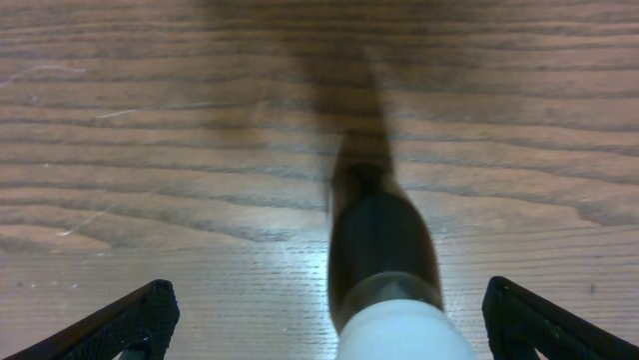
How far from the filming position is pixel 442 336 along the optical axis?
0.061 meters

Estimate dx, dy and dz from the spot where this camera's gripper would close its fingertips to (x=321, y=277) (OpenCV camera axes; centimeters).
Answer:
(0.1, 1.8, 7.9)

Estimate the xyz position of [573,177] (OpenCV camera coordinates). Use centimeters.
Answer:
(12.2, -0.1, 15.6)

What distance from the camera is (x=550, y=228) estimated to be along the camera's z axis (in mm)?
163

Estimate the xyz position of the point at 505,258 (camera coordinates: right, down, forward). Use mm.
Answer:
(96, 41, 168)

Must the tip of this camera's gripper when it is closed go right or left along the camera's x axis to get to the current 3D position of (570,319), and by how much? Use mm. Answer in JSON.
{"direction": "right", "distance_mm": 53}

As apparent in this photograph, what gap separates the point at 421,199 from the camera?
16.1 centimetres

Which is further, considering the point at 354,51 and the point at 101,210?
the point at 101,210

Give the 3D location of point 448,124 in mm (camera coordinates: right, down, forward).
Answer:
(60, -26, 151)

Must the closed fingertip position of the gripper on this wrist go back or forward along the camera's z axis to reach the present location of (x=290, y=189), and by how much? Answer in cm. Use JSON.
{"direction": "forward", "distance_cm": 6.7}

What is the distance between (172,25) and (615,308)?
266 millimetres

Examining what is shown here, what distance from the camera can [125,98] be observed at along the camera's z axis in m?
0.153

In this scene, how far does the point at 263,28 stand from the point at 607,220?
0.191 meters

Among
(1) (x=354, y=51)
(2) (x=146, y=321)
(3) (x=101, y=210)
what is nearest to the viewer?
(2) (x=146, y=321)

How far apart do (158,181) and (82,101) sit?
51 millimetres

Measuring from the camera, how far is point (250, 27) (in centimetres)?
14.3

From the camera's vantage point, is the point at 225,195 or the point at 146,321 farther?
the point at 225,195

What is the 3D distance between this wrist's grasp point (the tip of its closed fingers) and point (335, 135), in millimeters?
81

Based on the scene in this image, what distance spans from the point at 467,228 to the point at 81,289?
0.215 meters

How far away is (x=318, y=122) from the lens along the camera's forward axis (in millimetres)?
153

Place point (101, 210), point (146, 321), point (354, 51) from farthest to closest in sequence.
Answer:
point (101, 210) → point (354, 51) → point (146, 321)

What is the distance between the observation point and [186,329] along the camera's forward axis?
0.612ft

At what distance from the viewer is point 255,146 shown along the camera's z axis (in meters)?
0.157

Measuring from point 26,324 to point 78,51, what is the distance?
0.533ft

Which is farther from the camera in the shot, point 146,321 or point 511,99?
point 511,99

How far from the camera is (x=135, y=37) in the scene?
0.478 ft

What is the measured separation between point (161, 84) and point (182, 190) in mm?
52
